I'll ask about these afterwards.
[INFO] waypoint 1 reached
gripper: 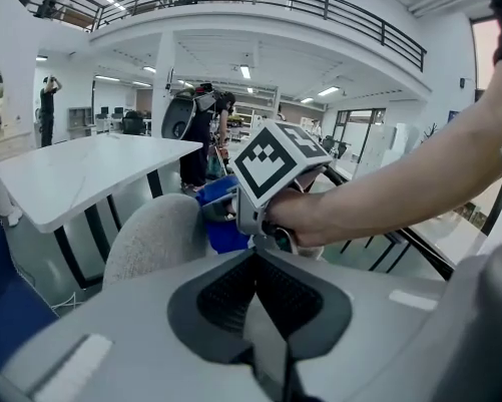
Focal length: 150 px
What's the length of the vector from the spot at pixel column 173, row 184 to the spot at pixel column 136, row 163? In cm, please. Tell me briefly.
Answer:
~169.8 centimetres
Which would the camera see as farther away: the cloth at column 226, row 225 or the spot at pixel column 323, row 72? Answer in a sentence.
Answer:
The spot at pixel column 323, row 72, it's more distant.
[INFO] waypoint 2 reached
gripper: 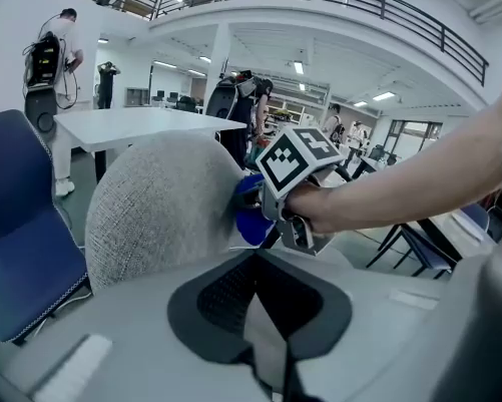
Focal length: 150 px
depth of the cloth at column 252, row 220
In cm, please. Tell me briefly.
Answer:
Approximately 28.8 centimetres.
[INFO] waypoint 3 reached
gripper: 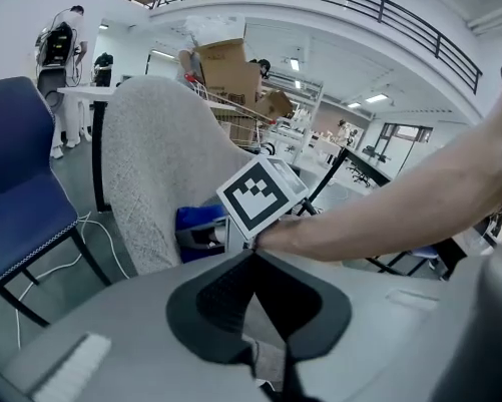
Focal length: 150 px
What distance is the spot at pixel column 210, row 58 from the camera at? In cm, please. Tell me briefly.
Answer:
72.2 centimetres from the camera.
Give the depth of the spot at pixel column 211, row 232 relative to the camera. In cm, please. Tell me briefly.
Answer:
Approximately 19.7 centimetres.
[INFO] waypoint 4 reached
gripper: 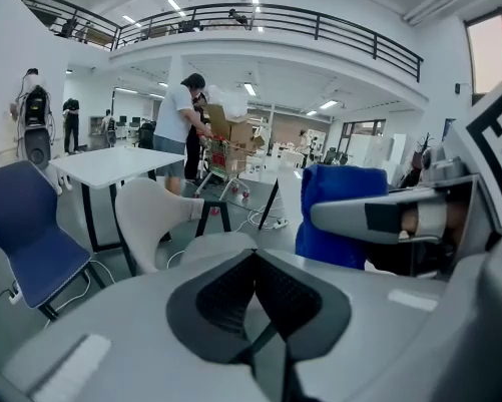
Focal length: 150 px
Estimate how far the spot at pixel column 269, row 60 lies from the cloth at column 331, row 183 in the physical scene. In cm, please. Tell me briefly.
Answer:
About 321.2 centimetres.
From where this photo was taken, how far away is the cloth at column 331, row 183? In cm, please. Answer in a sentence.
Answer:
Its depth is about 13.0 centimetres.
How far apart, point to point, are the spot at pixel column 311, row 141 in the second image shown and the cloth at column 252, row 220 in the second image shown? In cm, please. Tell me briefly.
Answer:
17.9 centimetres or so.
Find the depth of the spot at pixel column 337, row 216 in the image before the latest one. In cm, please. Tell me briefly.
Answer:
Depth: 16.7 centimetres.
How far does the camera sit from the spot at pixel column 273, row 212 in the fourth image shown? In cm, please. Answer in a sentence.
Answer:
I'd say 202.7 centimetres.
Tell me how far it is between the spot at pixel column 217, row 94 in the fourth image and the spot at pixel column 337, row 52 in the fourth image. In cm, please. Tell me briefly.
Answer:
About 242.3 centimetres.
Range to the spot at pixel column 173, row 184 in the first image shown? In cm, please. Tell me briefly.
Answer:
188.0 centimetres from the camera.
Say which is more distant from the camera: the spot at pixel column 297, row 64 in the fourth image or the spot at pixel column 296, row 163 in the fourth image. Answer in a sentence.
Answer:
The spot at pixel column 296, row 163 in the fourth image is farther.
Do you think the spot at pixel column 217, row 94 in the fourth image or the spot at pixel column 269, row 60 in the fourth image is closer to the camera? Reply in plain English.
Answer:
Should be the spot at pixel column 217, row 94 in the fourth image.
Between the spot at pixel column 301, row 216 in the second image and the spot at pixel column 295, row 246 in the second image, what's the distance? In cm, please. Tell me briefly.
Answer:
approx 4.5 centimetres
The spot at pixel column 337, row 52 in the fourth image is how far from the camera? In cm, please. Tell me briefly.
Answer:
164.5 centimetres, roughly.
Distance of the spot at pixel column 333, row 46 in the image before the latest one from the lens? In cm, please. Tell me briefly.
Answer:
Estimated at 194.1 centimetres.
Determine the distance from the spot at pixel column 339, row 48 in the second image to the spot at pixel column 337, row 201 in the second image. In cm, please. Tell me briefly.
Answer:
398.4 centimetres
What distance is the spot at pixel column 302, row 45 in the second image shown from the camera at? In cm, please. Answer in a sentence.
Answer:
Its depth is about 226.6 centimetres.
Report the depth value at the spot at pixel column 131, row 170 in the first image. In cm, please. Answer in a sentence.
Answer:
I'd say 30.0 centimetres.
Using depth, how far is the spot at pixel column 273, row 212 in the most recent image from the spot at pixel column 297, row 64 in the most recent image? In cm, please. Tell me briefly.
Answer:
About 267.8 centimetres apart.
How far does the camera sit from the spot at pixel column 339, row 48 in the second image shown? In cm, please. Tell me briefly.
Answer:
190.5 centimetres, roughly.
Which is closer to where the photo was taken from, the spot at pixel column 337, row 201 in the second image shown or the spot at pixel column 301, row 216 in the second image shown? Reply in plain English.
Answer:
Looks like the spot at pixel column 337, row 201 in the second image shown.
